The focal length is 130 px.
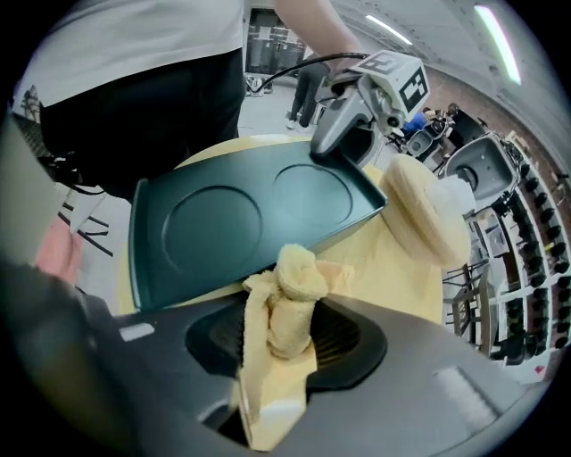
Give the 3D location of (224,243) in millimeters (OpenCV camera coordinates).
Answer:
(-48, 14, 96)

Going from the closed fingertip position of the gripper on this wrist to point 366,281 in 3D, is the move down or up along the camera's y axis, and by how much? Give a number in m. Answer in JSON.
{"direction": "down", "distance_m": 0.033}

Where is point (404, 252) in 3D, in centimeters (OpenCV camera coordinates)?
(22.3, 5.3, 20.6)

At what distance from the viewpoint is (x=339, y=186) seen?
0.133 m

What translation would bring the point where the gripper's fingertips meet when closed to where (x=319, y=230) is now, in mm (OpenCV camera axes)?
(33, -48, 3)

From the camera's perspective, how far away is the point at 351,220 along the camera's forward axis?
121mm

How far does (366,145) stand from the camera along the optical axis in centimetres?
18.1

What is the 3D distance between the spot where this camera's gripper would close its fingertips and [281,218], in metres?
0.058

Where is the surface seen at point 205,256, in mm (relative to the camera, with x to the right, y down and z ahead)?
(-61, 24, 90)

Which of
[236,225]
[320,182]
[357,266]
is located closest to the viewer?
[236,225]

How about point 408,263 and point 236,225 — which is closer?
point 236,225

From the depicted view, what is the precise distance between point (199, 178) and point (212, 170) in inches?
0.58

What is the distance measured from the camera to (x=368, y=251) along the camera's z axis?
19.7 centimetres

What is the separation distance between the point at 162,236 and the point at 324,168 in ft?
0.613

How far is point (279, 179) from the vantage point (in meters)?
0.139

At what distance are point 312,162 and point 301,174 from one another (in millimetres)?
27

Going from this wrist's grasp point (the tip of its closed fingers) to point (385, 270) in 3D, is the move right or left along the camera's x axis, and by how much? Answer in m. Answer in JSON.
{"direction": "right", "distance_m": 0.168}

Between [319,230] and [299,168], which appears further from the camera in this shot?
[299,168]

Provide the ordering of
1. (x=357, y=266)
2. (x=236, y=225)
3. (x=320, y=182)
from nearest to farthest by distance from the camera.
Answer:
1. (x=236, y=225)
2. (x=320, y=182)
3. (x=357, y=266)

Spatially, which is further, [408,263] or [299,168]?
[408,263]

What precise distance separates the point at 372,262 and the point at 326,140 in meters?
0.193

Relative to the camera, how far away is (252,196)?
0.111 m

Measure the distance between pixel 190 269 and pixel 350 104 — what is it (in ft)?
0.834

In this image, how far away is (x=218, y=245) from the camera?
9.5 centimetres

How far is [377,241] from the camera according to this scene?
0.207m

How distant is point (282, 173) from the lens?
0.479 ft
